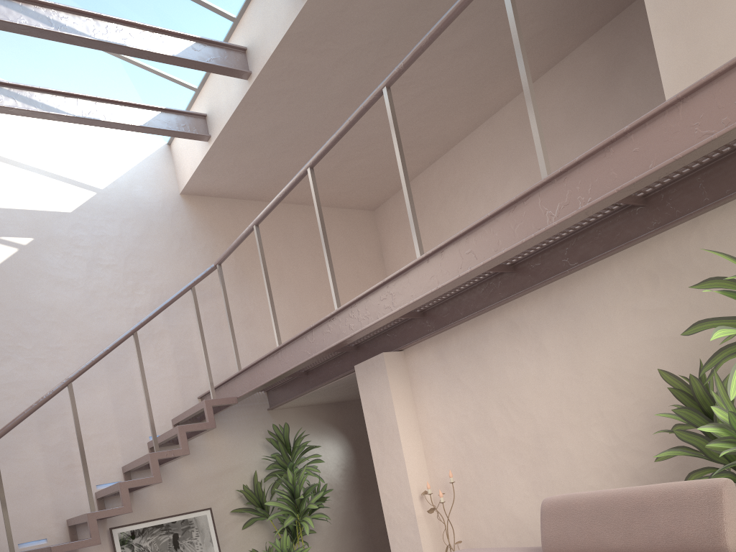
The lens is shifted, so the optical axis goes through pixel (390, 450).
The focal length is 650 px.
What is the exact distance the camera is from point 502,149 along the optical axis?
19.9 ft

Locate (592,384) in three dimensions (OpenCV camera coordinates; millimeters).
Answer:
(1086, -350, 3494)

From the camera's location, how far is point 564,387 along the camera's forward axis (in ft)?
12.0

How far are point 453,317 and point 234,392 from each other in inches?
87.1

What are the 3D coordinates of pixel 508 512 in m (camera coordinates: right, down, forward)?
(0.75, 0.40, 4.14)

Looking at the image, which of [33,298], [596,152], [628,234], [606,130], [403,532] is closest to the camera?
[596,152]

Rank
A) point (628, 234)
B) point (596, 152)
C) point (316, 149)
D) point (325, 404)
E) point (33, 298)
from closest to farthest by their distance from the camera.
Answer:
point (596, 152), point (628, 234), point (33, 298), point (316, 149), point (325, 404)

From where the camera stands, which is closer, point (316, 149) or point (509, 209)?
point (509, 209)

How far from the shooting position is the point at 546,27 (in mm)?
4964

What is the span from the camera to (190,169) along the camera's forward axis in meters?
6.12

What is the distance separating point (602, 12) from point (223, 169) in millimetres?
3457

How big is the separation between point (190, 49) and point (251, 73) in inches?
17.9

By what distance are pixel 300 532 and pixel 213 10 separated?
4317 millimetres

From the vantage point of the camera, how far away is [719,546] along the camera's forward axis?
2075mm

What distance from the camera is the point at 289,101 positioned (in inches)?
207

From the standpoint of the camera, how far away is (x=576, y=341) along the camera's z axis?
354 centimetres

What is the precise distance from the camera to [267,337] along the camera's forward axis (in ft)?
22.1

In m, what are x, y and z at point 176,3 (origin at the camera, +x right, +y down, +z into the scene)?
(-1.58, -3.30, 4.81)

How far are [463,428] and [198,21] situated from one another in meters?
3.73

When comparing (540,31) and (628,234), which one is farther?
(540,31)

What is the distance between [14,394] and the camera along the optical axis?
535cm

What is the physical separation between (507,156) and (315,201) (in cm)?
273

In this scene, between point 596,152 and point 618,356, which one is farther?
point 618,356
